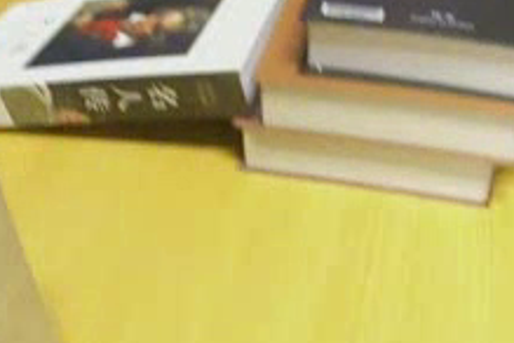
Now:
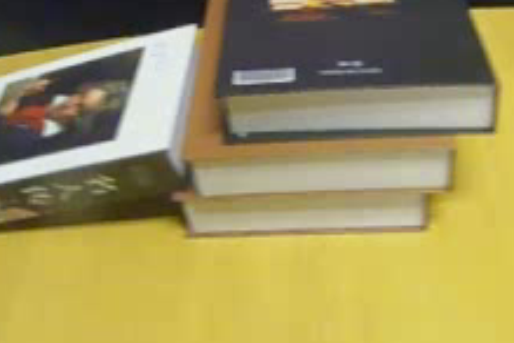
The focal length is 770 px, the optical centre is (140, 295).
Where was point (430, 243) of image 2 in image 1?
[490, 221]
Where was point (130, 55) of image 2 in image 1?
out of view
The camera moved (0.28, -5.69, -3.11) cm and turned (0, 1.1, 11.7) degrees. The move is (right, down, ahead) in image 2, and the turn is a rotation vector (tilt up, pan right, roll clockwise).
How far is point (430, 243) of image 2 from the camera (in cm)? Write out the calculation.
In image 1: (490, 221)
Lens distortion: too large to triangulate
Depth by eye ≈ 46.7 cm
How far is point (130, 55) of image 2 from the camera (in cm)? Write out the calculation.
In image 1: out of view, so can't triangulate
Depth by eye ≈ 59.0 cm
